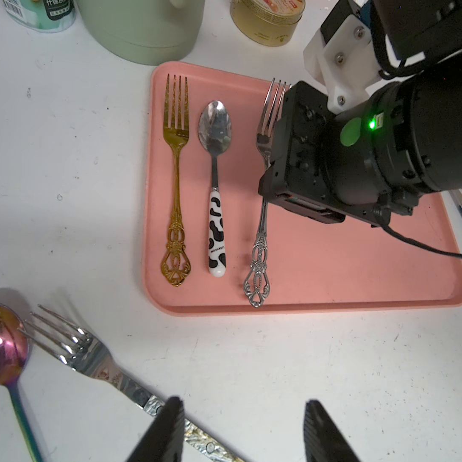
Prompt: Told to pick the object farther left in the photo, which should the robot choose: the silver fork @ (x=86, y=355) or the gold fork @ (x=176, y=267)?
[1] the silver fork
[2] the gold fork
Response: 1

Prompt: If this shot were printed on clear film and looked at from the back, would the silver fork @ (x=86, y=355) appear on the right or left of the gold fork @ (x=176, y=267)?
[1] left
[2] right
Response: 2

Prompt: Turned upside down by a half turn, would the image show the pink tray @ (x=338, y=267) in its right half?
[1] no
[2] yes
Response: 1

